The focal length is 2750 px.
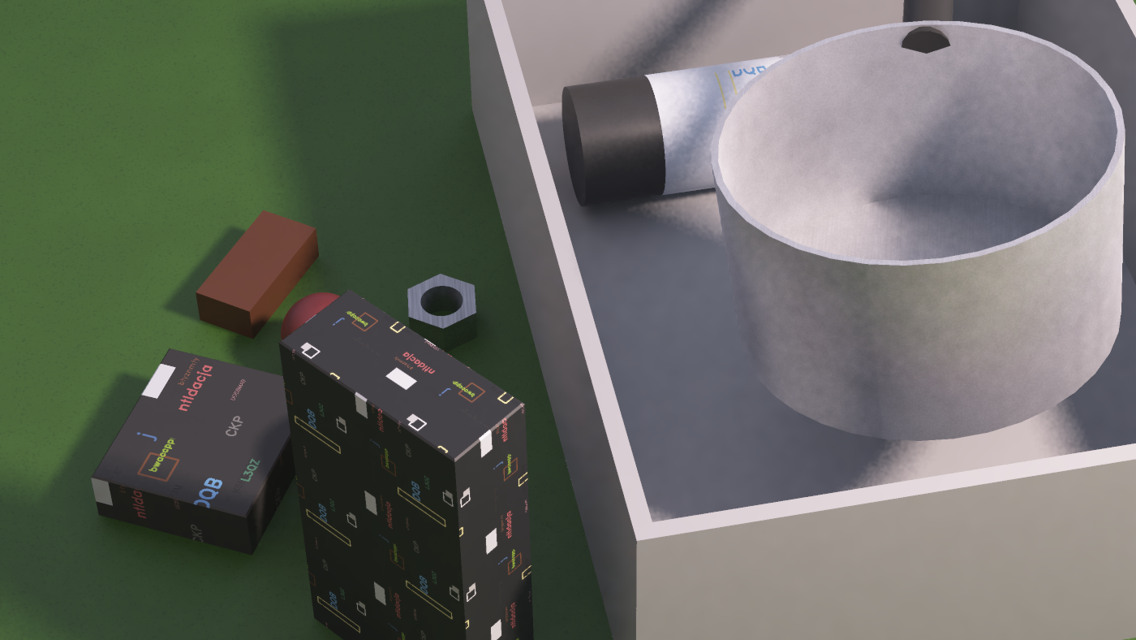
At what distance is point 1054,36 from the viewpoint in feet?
4.58

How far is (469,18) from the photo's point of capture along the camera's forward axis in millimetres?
1380

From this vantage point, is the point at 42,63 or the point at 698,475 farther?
the point at 42,63

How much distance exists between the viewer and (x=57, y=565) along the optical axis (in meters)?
1.22

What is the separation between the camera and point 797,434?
126.6cm

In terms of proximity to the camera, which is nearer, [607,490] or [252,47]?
[607,490]

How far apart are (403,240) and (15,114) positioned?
22.9cm

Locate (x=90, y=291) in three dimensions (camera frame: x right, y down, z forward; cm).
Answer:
(-23.3, -1.4, 134.2)

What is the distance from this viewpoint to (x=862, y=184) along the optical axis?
124.7cm

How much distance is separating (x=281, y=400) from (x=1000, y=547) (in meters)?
0.34

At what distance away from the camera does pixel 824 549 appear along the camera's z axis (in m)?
1.10

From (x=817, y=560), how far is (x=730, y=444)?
166 millimetres

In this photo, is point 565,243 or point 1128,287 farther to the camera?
point 1128,287

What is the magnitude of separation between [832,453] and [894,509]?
16.9 centimetres

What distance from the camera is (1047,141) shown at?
3.948 ft

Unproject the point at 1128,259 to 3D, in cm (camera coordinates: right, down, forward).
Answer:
(27.3, -2.9, 133.6)

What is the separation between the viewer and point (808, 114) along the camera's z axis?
3.980 ft
